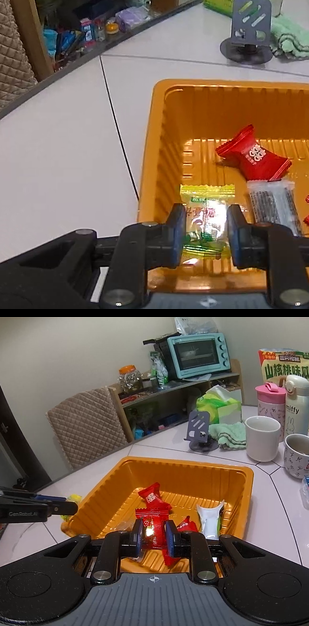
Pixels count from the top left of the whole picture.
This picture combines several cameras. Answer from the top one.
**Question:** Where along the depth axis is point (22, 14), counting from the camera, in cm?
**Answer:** The camera is 78.3 cm from point (22, 14).

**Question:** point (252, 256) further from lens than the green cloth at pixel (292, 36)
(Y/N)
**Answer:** N

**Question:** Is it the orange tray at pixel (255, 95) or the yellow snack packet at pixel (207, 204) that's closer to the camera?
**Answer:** The closer one is the yellow snack packet.

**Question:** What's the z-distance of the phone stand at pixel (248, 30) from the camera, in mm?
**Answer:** Maybe 401 mm.

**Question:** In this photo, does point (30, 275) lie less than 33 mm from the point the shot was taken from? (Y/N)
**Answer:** N

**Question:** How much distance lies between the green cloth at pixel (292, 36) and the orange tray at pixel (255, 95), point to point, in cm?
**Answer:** Roughly 19.6 cm in a straight line.

